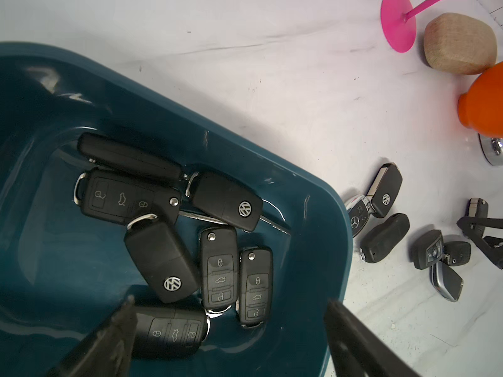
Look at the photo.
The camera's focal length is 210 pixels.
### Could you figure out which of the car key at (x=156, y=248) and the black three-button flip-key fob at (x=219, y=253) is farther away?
Looks like the black three-button flip-key fob.

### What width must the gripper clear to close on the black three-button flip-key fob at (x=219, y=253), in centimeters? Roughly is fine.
I'd estimate 3 centimeters.

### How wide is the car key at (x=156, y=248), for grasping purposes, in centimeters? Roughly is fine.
About 3 centimeters across.

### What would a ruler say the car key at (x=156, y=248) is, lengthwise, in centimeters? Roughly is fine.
I make the car key at (x=156, y=248) about 6 centimeters.

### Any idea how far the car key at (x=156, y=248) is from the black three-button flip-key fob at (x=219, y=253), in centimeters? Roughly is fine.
approx 5 centimeters

